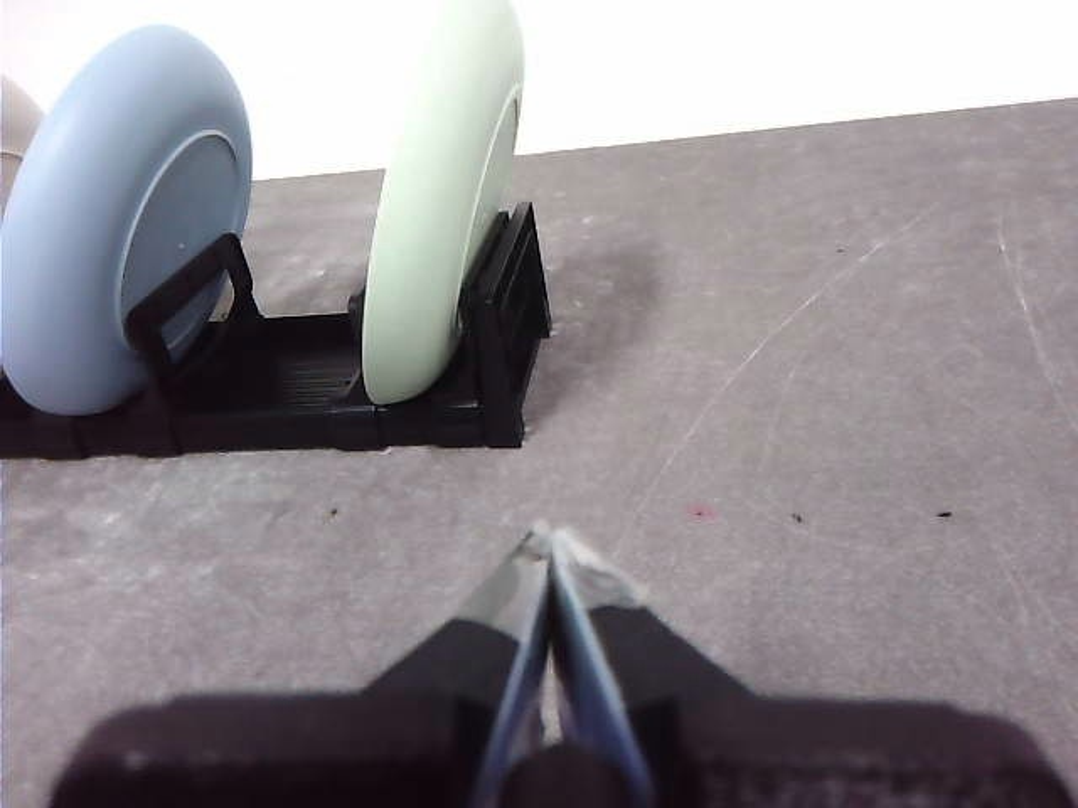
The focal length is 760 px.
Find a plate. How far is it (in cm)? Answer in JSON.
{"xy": [132, 180], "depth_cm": 31.8}
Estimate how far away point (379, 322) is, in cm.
28.7
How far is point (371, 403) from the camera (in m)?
0.363
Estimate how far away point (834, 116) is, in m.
0.705
